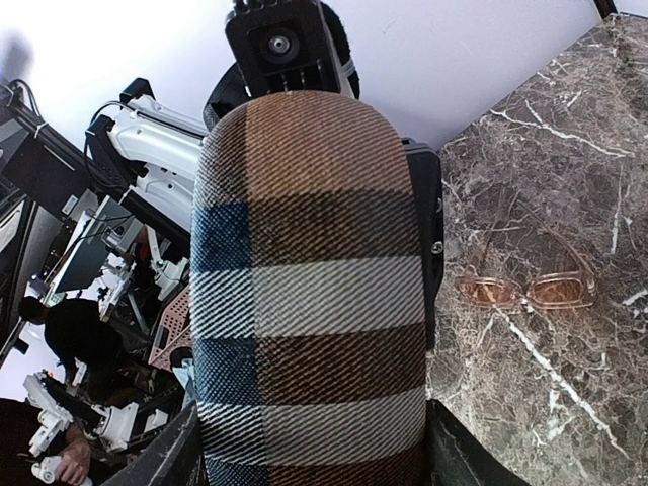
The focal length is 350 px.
Can you tell me whether the spot at x=244, y=173 or the spot at x=581, y=390 is closer to the camera? Answer: spot at x=244, y=173
What's the camera depth reading for the spot at x=18, y=145? I need it in m. Roughly is fine. Digits only. Answer: 0.56
Which is further into the scene, the spot at x=404, y=18 or the spot at x=346, y=150? Answer: spot at x=404, y=18
depth of the spot at x=434, y=16
I need it in m. Roughly is fine. Digits only. Answer: 0.48
From this vantage point, how far off is the spot at x=133, y=61? I need it in m. Roughly is fine. Digits only. Answer: 0.52
